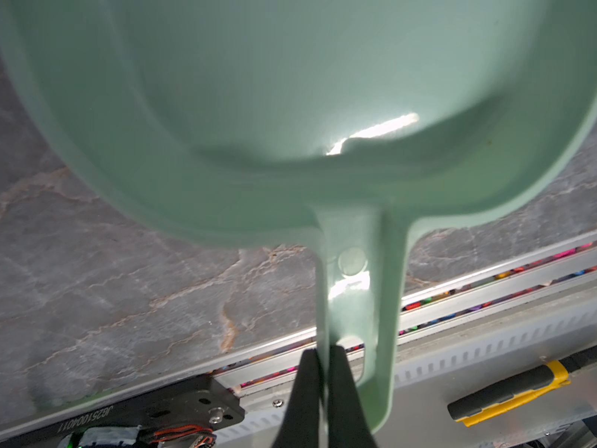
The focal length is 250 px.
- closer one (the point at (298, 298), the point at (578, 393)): the point at (298, 298)
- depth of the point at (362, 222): 3.1 in
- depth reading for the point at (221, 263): 5.2 in
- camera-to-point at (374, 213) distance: 3.1 in
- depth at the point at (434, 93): 3.0 in
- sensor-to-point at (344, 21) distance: 2.6 in
